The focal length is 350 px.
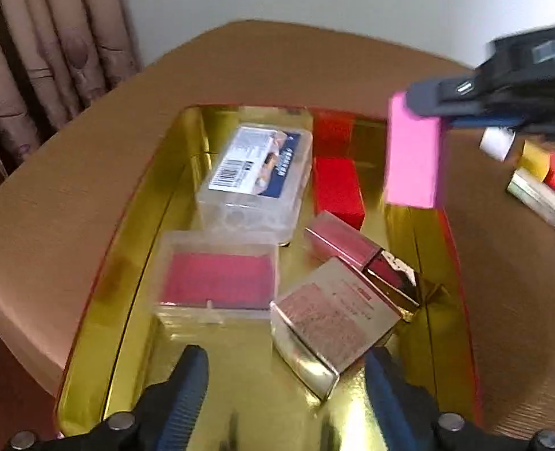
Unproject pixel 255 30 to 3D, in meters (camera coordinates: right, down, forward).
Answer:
(-0.039, -0.334, 0.537)

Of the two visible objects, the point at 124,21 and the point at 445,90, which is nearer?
the point at 445,90

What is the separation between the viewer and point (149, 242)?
20.8 cm

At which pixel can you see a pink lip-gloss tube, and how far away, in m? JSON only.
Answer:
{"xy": [349, 243], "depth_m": 0.197}

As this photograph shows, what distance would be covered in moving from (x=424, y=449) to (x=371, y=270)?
12.9cm

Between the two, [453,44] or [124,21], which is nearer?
[453,44]

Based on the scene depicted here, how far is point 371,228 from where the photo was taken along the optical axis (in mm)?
245

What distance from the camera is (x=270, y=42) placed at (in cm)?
49.4

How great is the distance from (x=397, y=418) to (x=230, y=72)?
43.0 cm

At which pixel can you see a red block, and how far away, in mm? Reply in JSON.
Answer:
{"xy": [336, 192], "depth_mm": 238}

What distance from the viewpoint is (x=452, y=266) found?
16.5cm

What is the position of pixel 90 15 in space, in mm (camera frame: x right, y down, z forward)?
(-427, -490, 621)

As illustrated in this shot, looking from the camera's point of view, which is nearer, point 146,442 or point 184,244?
point 146,442

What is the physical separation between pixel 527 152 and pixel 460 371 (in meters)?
0.245

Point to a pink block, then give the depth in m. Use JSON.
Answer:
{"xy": [412, 160], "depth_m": 0.158}

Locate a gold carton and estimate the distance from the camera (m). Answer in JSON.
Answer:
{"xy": [332, 326], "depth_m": 0.142}

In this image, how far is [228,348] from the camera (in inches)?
7.49

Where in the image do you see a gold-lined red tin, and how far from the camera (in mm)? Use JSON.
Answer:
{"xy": [120, 321], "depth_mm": 170}

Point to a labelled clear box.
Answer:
[255,175]

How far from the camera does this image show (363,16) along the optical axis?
50.6 centimetres

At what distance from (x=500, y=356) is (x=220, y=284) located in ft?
0.582

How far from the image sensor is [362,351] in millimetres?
135

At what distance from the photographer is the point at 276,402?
6.66 inches
